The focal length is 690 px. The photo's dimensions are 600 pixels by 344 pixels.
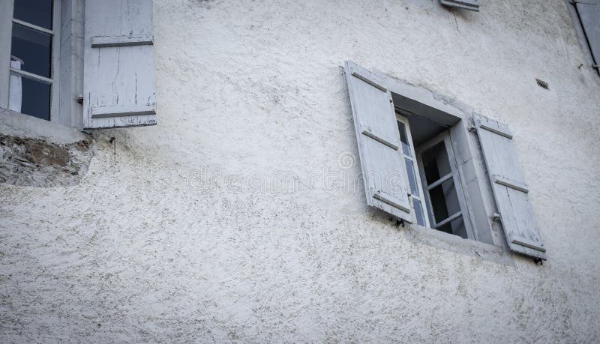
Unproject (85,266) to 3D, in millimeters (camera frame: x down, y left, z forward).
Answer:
(450, 1024, 3268)

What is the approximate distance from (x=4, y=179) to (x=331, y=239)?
185 cm

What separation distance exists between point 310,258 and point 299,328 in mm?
448

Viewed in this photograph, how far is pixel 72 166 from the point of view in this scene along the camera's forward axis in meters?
3.48

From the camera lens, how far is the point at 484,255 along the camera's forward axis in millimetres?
4734

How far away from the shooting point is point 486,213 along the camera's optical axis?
4977 mm

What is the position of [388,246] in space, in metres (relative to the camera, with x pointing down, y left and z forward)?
(0.47, -0.56, 4.34)

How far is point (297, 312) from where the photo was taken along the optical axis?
3.76m

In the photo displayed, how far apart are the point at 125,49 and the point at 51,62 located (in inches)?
17.8

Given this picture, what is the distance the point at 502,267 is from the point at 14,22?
11.4 feet

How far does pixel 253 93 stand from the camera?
4.39 meters

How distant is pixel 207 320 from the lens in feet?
11.4

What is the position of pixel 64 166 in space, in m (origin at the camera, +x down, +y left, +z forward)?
(-0.03, 1.19, 3.46)

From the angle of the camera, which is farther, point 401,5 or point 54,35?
point 401,5

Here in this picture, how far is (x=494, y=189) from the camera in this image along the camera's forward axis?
5.06 m

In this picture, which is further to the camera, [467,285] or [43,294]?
[467,285]

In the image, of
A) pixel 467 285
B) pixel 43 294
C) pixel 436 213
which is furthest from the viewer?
pixel 436 213

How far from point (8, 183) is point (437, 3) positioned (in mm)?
4138

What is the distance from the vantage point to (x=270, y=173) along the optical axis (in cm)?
412

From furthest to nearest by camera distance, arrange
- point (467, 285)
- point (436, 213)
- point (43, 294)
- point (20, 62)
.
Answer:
point (436, 213) > point (467, 285) > point (20, 62) > point (43, 294)

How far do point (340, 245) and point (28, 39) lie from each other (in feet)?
7.12

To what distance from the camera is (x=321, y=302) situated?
153 inches

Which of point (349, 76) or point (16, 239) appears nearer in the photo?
point (16, 239)
